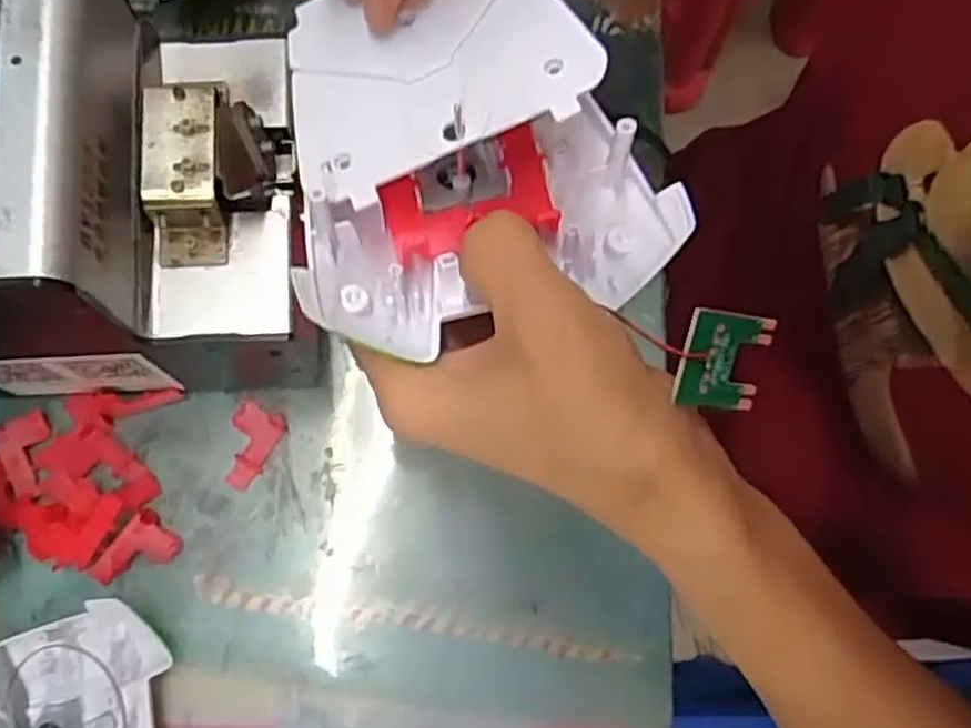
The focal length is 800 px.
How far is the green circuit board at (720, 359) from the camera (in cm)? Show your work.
Opposite edges: (732, 312), (714, 409)
Physical size ≈ 2.5 cm
Size in the image = sqrt((732 - 714)^2 + (409 - 312)^2) = 99 px
Depth = focal length * physical size / size in the image = 800 * 2.5 / 99 = 20.2 cm
